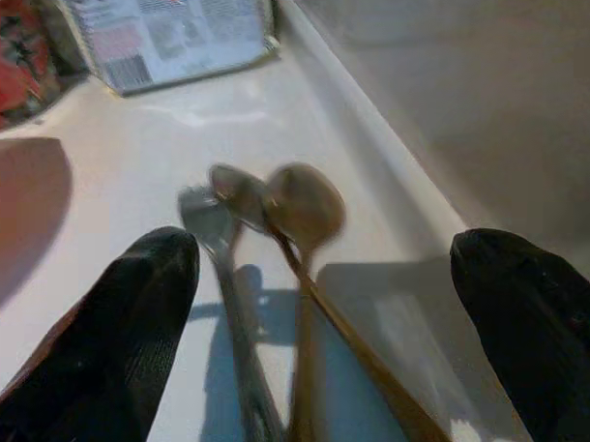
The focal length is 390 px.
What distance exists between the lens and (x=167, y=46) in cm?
28.8

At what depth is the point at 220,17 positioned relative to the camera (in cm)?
28.5

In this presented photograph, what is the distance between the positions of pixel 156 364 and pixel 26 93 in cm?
31.5

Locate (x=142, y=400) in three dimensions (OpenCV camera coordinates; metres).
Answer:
(-0.027, 0.032, 0.071)

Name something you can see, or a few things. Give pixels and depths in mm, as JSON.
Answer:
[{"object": "spoons", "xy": [277, 219], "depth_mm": 185}]

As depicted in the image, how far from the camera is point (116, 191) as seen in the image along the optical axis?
0.715 feet

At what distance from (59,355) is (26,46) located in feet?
1.071

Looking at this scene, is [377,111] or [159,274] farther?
[377,111]

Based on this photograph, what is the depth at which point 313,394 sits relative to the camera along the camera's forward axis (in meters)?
0.130

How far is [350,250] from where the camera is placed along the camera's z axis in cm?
17.0

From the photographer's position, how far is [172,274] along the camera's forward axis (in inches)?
3.34

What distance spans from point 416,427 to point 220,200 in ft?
0.428

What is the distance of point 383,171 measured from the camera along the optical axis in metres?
0.173

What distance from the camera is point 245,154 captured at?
0.758 ft

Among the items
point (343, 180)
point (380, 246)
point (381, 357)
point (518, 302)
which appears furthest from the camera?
point (343, 180)

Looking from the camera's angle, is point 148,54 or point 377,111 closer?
point 377,111

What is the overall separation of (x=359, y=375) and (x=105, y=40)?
277mm

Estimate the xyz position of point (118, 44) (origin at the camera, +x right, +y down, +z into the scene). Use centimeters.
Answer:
(-12.6, -12.7, 27.8)
